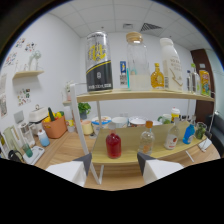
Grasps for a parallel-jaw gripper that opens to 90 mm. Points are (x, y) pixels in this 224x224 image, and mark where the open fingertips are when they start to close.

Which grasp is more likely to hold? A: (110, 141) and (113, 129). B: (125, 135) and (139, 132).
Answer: A

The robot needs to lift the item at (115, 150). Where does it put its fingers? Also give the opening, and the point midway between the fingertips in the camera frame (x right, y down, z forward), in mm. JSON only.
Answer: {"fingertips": [[105, 135], [120, 133]], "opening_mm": 37, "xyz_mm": [2, 53, 206]}

